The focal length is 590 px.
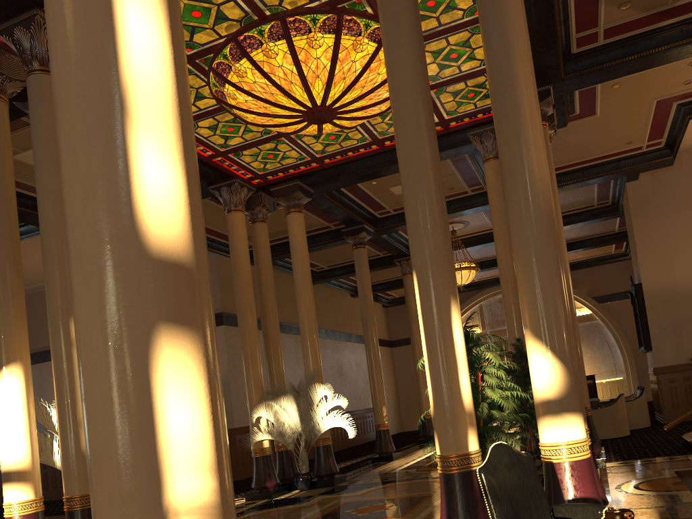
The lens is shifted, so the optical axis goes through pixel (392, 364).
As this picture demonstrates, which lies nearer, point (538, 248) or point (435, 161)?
point (538, 248)

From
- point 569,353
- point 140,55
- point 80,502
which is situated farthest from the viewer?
point 80,502

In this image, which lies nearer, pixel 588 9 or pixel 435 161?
pixel 435 161

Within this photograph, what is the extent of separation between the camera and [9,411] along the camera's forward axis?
619 cm

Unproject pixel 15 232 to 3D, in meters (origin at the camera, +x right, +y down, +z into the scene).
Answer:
(-4.17, -1.46, 6.48)

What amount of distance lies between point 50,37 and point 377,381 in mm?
13030

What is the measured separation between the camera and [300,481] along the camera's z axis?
10.8 metres

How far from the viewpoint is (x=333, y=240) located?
51.8ft

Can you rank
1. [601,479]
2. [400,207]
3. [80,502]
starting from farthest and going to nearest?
[400,207]
[601,479]
[80,502]

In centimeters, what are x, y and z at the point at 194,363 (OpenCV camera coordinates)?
(-50, 0, 149)

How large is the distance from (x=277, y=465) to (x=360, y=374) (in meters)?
12.3

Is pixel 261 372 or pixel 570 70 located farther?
pixel 261 372

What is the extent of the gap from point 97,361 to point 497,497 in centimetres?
208

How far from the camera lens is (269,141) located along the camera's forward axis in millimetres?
10202

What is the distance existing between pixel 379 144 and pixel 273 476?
6345mm

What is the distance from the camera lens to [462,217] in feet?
53.5

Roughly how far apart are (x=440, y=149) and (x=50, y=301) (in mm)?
7395

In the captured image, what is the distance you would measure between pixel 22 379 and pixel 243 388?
9352 mm

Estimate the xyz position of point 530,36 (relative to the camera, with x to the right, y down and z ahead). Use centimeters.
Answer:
(175, -430, 773)

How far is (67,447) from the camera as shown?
589 centimetres

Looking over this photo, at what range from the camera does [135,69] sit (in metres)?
1.49

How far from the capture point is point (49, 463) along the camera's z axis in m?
6.55

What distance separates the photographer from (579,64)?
29.2 feet
